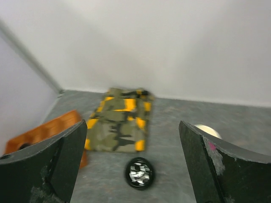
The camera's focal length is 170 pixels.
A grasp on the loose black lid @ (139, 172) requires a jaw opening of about 9.4 cm.
